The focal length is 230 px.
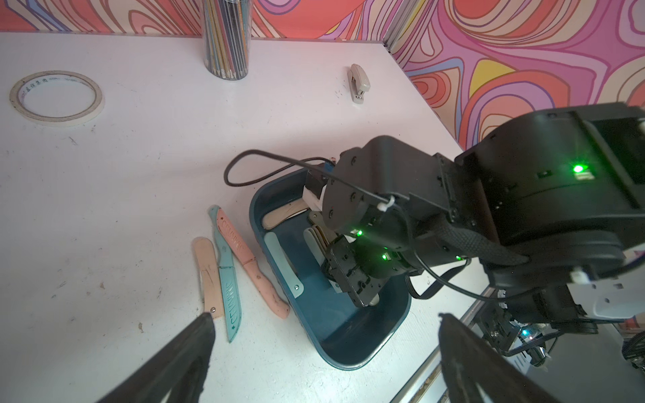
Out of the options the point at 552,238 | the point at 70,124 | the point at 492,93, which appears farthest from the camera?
the point at 492,93

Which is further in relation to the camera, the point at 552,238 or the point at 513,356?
the point at 513,356

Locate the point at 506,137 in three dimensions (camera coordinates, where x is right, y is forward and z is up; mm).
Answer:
(114, 140, 35)

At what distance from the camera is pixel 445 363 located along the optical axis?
0.289ft

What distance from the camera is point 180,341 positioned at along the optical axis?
7.6 cm

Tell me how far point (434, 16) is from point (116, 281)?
3.089 ft

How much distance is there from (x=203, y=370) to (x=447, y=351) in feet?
0.308

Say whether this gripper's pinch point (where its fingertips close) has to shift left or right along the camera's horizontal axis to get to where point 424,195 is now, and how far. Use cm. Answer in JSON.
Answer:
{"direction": "right", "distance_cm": 5.7}

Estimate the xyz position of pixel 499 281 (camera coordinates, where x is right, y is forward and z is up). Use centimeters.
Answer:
(10.9, 13.8, -4.8)

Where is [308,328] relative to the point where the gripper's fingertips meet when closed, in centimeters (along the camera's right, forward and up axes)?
(-1.6, 15.6, -8.6)

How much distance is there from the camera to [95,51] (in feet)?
1.228

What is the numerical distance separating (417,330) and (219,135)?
44.8 centimetres

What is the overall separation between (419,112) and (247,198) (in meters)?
0.556

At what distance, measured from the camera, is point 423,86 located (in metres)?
0.767

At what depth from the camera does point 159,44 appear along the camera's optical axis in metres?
0.428

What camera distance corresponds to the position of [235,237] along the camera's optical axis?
1.023ft

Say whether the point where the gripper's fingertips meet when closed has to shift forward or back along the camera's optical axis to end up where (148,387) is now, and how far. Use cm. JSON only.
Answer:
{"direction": "back", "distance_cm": 3.5}

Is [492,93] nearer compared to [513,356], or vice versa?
[513,356]

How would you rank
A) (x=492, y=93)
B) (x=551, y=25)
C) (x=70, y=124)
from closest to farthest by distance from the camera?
(x=70, y=124) → (x=551, y=25) → (x=492, y=93)

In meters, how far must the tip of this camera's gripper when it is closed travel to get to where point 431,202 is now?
0.084

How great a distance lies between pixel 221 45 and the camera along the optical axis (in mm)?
397

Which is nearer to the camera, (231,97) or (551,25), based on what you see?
(231,97)

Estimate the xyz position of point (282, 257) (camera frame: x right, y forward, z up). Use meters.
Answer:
(-0.059, 0.327, -0.081)

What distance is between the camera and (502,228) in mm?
132

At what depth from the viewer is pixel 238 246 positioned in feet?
1.013

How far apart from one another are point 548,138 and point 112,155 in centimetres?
46.2

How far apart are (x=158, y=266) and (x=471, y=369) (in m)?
0.326
